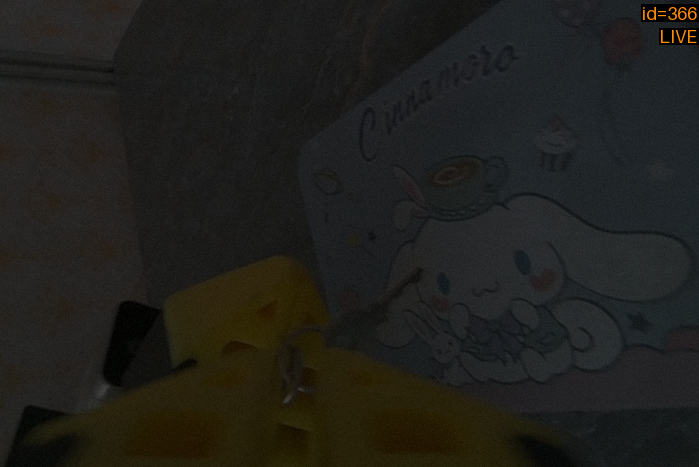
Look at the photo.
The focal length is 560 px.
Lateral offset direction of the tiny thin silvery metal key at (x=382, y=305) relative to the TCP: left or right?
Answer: Right!
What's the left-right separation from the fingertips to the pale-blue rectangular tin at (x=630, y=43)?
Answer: From here, 3.6 inches right.
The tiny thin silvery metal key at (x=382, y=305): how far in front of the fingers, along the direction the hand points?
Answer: Around 4.5 inches forward.
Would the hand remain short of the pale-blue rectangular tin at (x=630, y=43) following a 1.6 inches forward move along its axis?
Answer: yes
